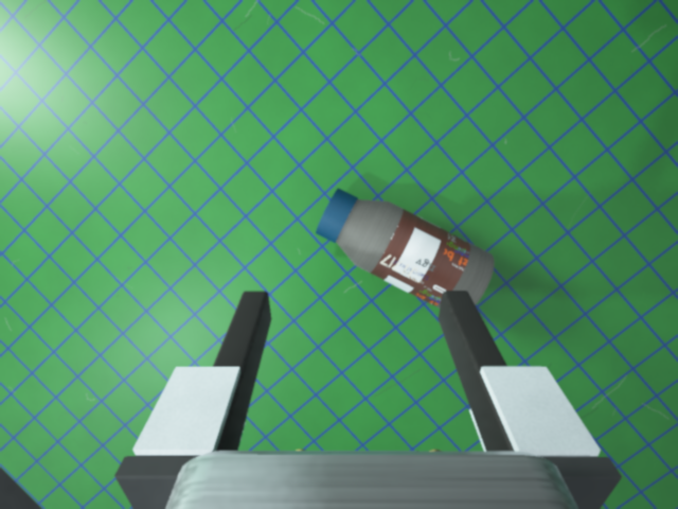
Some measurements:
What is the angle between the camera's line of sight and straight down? 7°.
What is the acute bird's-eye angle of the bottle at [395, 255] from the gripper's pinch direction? 27°.
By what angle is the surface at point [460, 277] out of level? 4°.
